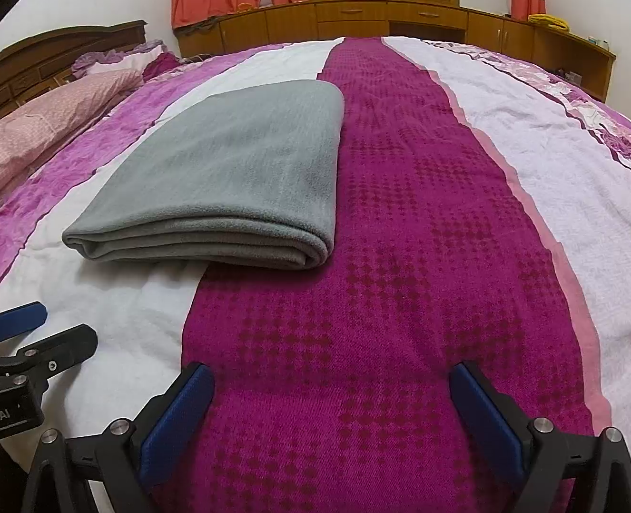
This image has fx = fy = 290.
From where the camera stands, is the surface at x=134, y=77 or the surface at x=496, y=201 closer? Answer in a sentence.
For the surface at x=134, y=77 versus the surface at x=496, y=201, closer to the camera is the surface at x=496, y=201.
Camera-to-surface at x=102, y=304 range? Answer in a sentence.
Measured from the camera, the surface at x=102, y=304 is 131 millimeters away.
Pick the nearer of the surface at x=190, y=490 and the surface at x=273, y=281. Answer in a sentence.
Between the surface at x=190, y=490 and the surface at x=273, y=281, the one closer to the camera is the surface at x=190, y=490.
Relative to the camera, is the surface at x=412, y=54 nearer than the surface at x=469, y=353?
No.
